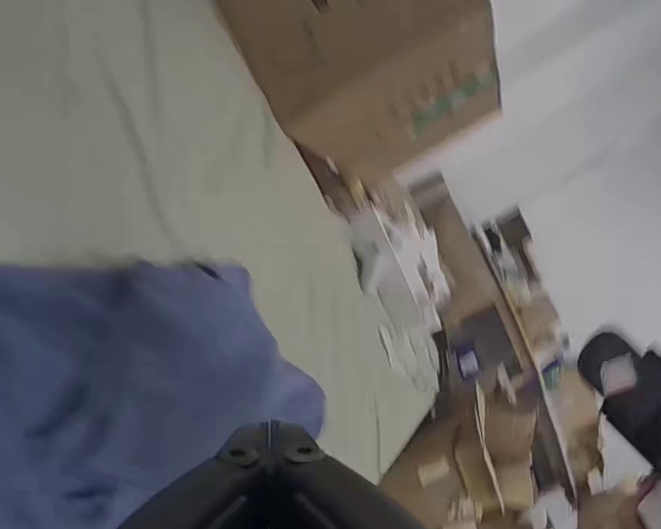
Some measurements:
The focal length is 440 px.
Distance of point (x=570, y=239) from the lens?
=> 2.93 metres
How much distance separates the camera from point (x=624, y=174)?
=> 2.85 metres
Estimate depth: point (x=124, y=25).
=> 0.44 metres
